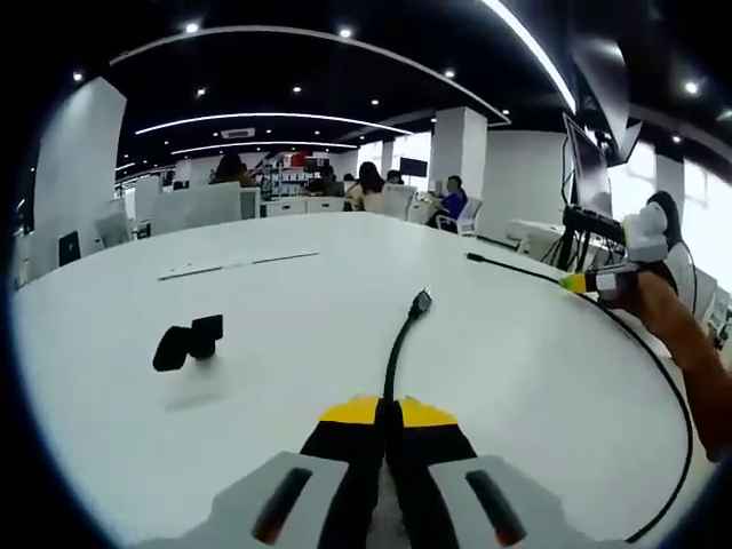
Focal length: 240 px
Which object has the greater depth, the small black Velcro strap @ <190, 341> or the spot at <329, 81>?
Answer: spot at <329, 81>
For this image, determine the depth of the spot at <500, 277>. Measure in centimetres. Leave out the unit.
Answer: 36.5
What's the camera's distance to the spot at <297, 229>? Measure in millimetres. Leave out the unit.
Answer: 636
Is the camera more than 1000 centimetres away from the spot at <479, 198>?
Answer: No.
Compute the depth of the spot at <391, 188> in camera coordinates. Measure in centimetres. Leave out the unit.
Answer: 218.8
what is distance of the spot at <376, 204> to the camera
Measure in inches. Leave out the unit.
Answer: 88.4
